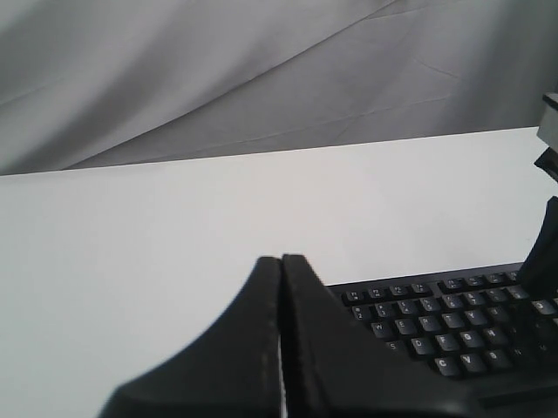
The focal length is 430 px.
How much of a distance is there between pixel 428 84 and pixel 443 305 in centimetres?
79.2

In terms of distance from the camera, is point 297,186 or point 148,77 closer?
point 297,186

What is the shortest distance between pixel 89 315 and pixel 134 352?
6.5cm

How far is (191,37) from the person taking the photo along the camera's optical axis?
2.863 feet

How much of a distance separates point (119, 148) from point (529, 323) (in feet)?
2.862

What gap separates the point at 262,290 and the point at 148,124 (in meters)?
0.927

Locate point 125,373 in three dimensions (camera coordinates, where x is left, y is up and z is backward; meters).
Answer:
(0.117, -0.141, -0.333)

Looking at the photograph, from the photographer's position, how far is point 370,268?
42.2cm

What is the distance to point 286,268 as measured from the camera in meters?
0.108

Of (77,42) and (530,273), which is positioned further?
(77,42)

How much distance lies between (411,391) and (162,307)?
36.2cm

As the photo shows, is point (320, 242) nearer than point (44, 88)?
Yes

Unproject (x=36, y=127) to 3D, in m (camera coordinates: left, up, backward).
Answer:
(0.496, 0.128, -0.891)

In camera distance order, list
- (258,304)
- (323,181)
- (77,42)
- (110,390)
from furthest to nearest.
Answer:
(77,42)
(323,181)
(110,390)
(258,304)

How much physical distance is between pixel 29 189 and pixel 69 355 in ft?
0.996

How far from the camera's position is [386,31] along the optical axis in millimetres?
948

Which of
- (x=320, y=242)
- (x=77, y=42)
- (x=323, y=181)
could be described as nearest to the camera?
(x=320, y=242)

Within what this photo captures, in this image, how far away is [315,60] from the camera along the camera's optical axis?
95.6 centimetres

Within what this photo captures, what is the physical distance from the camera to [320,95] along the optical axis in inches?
39.45

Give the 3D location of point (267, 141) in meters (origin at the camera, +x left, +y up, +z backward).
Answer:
(0.025, 0.117, -1.042)

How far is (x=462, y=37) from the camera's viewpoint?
96.3cm

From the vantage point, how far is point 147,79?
90.4 cm

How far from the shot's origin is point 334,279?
408 mm
